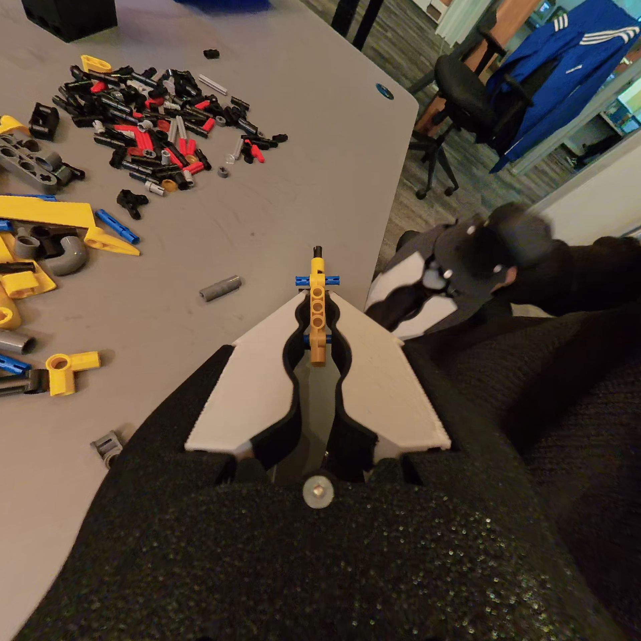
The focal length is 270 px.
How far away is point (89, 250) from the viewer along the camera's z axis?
0.448ft

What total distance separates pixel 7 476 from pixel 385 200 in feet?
1.046

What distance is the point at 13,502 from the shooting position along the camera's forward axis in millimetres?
92

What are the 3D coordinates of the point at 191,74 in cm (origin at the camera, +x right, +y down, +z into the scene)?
(-10.6, -20.2, 22.1)

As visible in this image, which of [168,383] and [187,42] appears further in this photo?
[187,42]

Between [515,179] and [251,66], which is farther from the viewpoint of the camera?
[515,179]

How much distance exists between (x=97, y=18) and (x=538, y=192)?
4384 millimetres

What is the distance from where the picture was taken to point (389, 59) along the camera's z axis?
9.467 ft

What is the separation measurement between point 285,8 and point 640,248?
0.552m

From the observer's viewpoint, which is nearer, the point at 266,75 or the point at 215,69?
the point at 215,69

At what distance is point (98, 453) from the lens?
0.103 meters

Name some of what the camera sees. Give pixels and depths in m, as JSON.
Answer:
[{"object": "grey connector", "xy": [221, 288], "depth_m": 0.153}, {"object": "small yellow beam assembly", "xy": [317, 312], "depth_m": 0.129}, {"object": "grey table", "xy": [277, 208], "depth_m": 0.209}, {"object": "office chair", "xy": [468, 103], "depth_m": 1.481}]

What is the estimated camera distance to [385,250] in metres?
1.444

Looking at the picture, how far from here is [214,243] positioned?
171 mm

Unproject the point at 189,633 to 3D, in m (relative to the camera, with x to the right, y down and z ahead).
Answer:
(-0.018, 0.043, 0.037)

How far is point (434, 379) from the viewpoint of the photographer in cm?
8.2

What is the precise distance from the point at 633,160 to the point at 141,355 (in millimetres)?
3227

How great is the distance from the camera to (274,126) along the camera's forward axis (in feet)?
0.829
